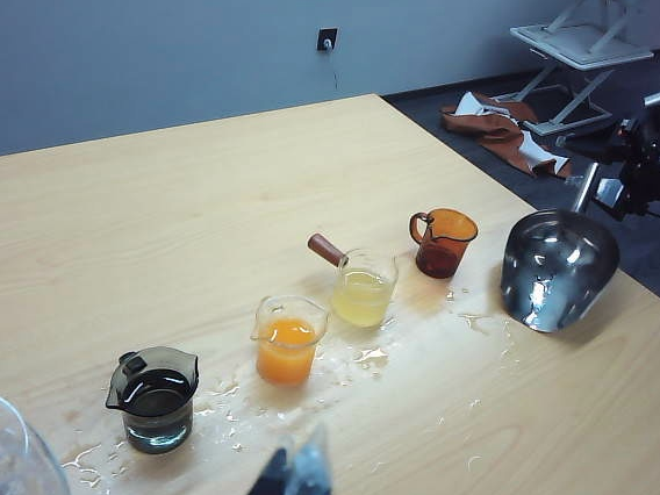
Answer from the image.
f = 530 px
Prompt: What's the z-distance of the ice scoop at [557, 268] from the camera? (in cm) Digits only.
Response: 57.5

Prompt: What's the z-distance of pixel [166, 242] from the camera? (in cm) Digits only.
Response: 58.0

Prompt: What's the z-distance of the counter at [137, 201] from the camera? (in cm) Digits only.
Response: 62.3

Prompt: What's the z-distance of pixel [446, 442] from the camera? (in cm) Digits only.
Response: 44.7

Prompt: What's the z-distance of pixel [472, 72] from the camera? (in cm) Digits only.
Response: 305.9

Prompt: What's the z-distance of pixel [360, 284] from the camera? (in cm) Digits only.
Response: 53.2

